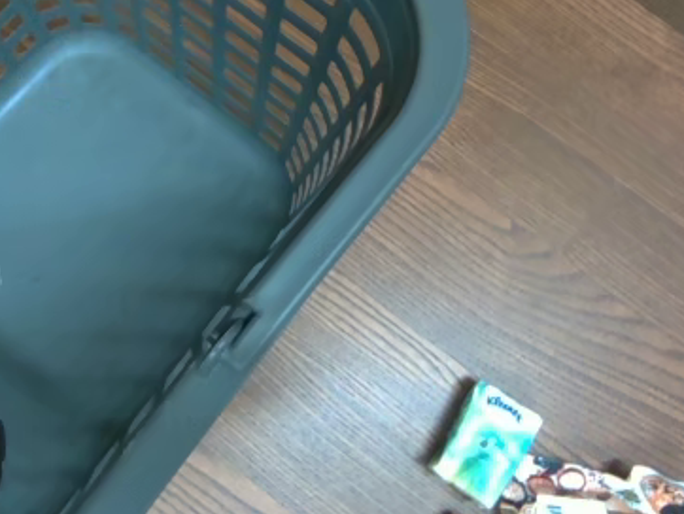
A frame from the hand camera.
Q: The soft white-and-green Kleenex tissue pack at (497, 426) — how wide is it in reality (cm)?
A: 5.3cm
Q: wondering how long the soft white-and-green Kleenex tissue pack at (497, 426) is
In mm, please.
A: 75mm
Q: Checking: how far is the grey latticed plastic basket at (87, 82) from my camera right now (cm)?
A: 46.7cm
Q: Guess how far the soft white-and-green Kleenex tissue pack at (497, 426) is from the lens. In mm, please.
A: 448mm
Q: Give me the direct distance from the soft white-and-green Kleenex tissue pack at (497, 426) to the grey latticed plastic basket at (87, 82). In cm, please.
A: 40.0cm
